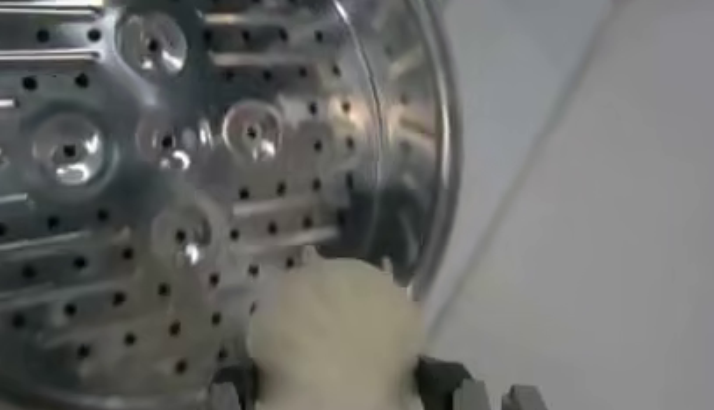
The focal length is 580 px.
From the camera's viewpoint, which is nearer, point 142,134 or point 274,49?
point 142,134

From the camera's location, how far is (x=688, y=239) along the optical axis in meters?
0.50

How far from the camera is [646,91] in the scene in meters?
0.62

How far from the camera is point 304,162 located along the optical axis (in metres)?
0.37

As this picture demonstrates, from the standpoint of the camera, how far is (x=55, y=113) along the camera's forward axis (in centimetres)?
29.3

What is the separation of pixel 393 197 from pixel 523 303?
0.25 meters

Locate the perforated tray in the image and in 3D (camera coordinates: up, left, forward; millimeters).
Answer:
(125, 155), at (28, 128, 312)

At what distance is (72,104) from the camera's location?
29.8 cm

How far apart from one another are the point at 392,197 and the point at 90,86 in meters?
0.19

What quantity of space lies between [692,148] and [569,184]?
0.11 meters

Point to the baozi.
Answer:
(335,339)

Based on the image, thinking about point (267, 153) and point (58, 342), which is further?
point (267, 153)

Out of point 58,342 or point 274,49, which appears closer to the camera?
point 58,342

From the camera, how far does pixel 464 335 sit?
58.4 centimetres

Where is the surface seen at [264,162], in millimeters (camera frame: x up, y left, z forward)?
(26, 58, 354)

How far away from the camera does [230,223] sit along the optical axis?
1.124 ft

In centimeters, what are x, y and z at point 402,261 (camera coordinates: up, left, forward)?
(-3.5, -2.7, 35.7)

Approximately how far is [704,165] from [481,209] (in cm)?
21.0

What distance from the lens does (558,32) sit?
734 millimetres
